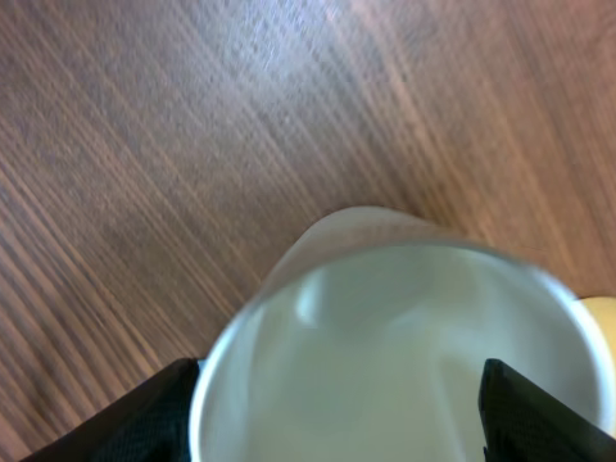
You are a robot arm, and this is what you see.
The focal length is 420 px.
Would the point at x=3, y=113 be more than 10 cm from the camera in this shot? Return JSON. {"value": true}
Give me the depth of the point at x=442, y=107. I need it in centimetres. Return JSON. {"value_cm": 14.2}
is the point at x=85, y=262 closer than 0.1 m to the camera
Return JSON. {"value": false}
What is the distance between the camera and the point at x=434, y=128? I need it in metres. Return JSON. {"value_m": 0.144}
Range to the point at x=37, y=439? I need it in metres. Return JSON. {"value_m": 0.180}
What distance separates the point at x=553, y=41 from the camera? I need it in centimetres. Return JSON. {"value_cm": 13.5}
